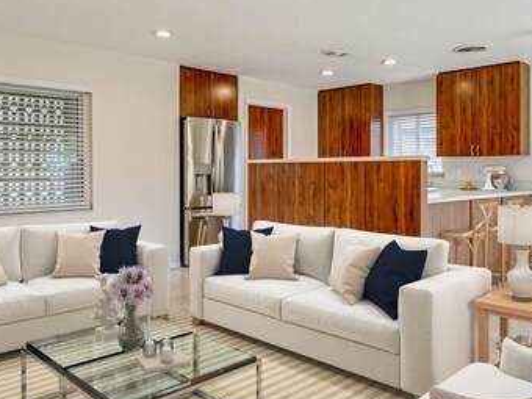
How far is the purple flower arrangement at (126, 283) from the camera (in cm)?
250.8
